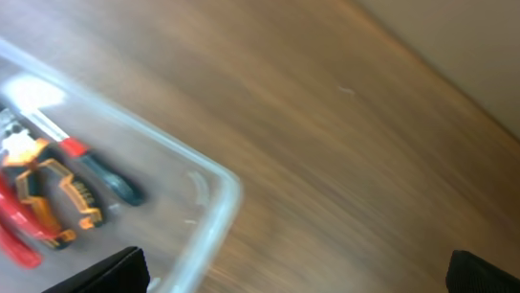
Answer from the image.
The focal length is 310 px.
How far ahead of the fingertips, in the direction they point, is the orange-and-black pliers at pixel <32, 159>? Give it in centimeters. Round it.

19

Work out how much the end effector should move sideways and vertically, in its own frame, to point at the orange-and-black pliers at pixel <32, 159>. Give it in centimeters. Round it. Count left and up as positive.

+26, -6

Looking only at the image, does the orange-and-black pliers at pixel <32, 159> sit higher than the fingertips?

yes

